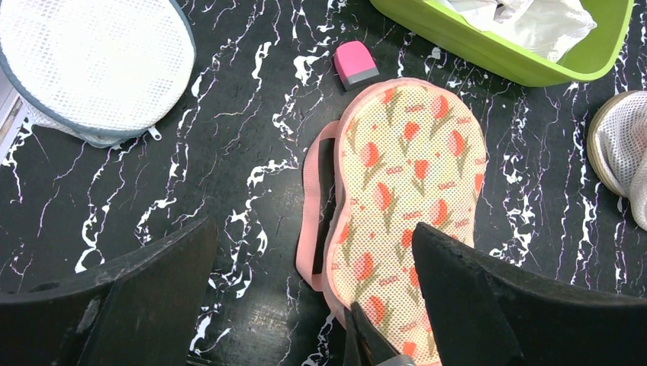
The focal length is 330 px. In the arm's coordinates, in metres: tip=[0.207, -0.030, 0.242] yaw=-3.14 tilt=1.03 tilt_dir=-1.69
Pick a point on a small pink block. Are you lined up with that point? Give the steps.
Small pink block: at (355, 66)
Going straight down, the gripper lands at: (277, 232)
Offset right in the picture ≈ 0.088 m
Offset up in the picture ≈ 0.199 m
Picture right, in the arm's axes = (cos(yaw), sin(yaw)) = (cos(-3.14), sin(-3.14)) = (-1.000, -0.002)
Picture up, in the arm's axes = (-sin(yaw), cos(yaw)) = (0.002, -1.000)
Move = offset right * picture right + offset up * picture up = 0.088 * (-1.000, -0.002) + 0.199 * (0.002, -1.000) = (-0.088, -0.199) m
Goal = tip + move = (0.207, -0.030) + (-0.088, -0.199) = (0.119, -0.229) m
Length of the move = sqrt((-0.088)^2 + (-0.199)^2) = 0.218 m
Lined up (within 0.02 m)? 0.218 >= 0.02, so no
